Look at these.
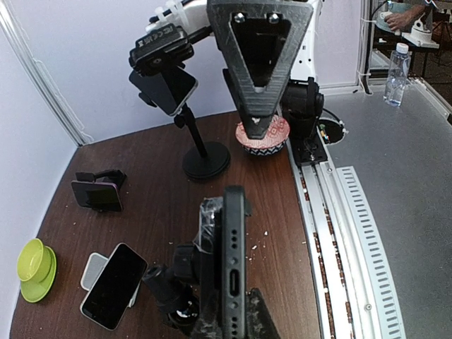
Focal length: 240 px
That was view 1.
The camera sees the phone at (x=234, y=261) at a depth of 0.073 meters.
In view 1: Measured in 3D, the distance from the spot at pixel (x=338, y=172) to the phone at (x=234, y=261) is 0.441 meters.
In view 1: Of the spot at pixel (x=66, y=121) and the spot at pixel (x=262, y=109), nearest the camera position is the spot at pixel (x=262, y=109).
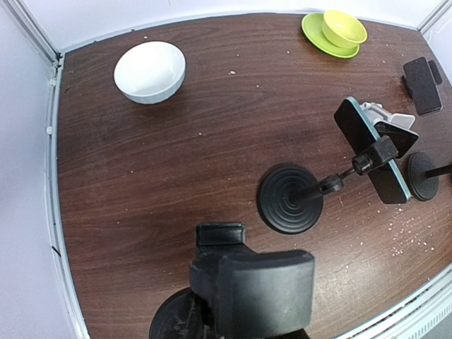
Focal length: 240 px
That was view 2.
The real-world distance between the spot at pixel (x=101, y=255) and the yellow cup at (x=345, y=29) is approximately 0.708 meters.
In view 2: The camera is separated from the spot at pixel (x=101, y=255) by 0.334 meters.
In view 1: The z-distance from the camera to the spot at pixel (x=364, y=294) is 0.297 meters.
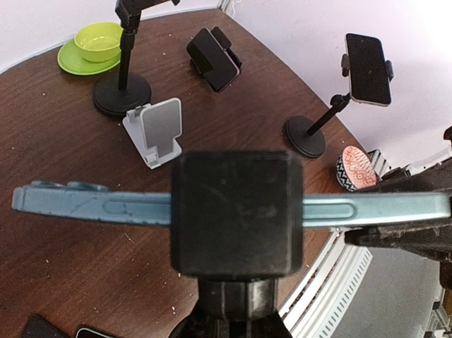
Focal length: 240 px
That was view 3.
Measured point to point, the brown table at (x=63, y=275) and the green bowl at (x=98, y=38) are 0.469 meters apart.
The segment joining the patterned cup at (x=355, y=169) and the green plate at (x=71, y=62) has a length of 0.688 meters.
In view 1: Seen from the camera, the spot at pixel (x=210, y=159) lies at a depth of 0.534 meters.
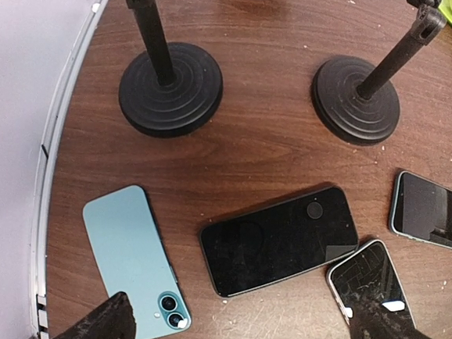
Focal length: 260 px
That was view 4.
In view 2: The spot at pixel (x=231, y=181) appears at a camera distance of 0.380 meters.
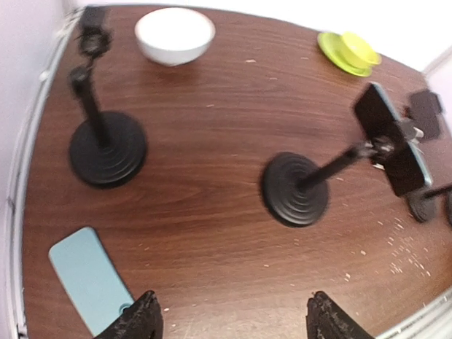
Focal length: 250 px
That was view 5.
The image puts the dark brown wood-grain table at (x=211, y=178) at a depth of 0.334 meters.
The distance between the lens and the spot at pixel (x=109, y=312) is 0.234 meters.
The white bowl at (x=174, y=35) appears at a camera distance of 0.348 meters.
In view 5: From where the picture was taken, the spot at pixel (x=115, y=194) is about 0.295 meters away.
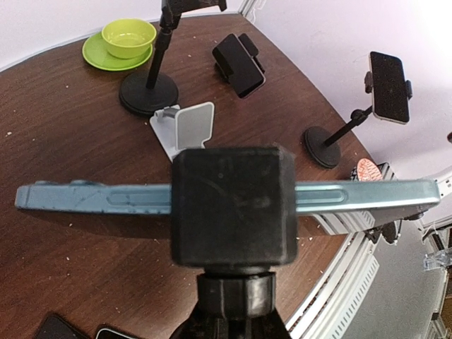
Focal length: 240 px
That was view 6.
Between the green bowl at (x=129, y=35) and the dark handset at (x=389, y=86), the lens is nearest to the dark handset.
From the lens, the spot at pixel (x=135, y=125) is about 0.377 meters away.
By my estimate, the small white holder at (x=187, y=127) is 0.329 meters from the camera.
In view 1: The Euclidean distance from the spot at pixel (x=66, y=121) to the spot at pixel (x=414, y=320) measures 1.087 meters.
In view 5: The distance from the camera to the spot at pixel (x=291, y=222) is 0.323 meters.
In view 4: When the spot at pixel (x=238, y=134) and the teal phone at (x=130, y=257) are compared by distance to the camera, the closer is the teal phone at (x=130, y=257).
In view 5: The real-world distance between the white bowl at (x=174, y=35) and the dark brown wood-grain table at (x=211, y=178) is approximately 0.238 meters.
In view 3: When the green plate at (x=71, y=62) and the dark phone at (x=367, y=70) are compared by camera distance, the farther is the green plate.
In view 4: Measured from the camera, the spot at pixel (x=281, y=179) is 0.252 meters away.
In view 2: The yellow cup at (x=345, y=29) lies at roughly 0.465 meters from the camera.
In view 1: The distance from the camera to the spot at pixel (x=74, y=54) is 0.555 meters.
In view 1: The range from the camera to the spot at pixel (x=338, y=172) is 0.456 meters.
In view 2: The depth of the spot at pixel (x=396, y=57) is 0.500 meters.
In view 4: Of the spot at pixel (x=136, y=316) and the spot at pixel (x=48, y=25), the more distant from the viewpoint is the spot at pixel (x=48, y=25).
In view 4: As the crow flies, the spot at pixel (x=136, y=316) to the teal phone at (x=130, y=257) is 0.059 meters.
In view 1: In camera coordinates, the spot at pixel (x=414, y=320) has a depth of 0.244 meters.
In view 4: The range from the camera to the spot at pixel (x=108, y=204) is 0.238 meters.
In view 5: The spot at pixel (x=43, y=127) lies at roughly 0.301 meters from the camera.
